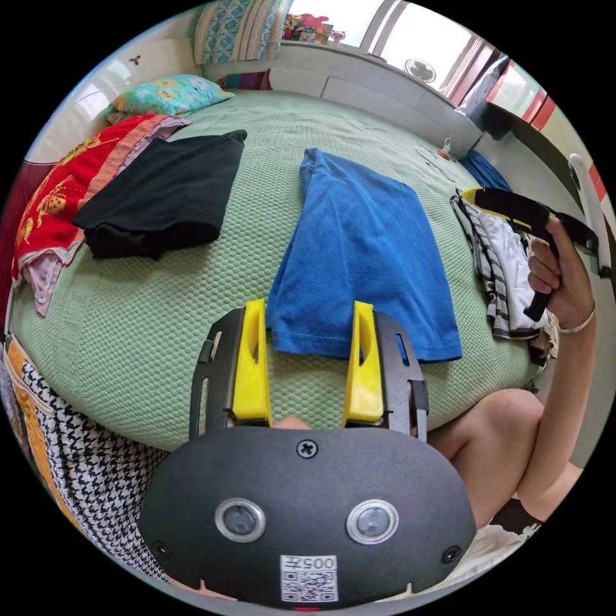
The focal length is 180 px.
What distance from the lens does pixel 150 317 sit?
0.182 meters

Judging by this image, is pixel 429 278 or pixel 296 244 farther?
pixel 429 278

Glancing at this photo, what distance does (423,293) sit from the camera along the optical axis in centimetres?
26.1

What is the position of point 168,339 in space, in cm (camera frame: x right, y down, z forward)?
(-17.8, 3.4, 18.2)

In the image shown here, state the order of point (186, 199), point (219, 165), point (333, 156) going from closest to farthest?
point (186, 199), point (219, 165), point (333, 156)

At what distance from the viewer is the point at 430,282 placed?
27.7 cm

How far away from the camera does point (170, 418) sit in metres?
0.159

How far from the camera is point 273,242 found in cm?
24.0

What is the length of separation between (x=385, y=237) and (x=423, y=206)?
0.915ft

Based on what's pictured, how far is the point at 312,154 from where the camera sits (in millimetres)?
280

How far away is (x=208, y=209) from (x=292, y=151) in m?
0.301

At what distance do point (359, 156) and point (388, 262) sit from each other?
39.7cm

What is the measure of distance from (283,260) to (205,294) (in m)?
0.111

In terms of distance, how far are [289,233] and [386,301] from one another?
0.170m

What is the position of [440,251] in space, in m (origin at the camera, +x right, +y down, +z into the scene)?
(0.296, -0.139, 0.332)

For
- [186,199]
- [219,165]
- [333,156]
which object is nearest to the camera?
[186,199]

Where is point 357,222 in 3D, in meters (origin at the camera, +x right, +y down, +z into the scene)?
(0.073, -0.141, 0.257)

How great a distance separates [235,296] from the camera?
0.698 ft

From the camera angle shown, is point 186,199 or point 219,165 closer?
point 186,199

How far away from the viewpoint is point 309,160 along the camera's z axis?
279 millimetres

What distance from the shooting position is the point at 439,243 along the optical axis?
0.342m

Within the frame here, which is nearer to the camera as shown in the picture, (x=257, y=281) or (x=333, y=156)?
(x=257, y=281)

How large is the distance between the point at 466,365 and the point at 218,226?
46.9 cm
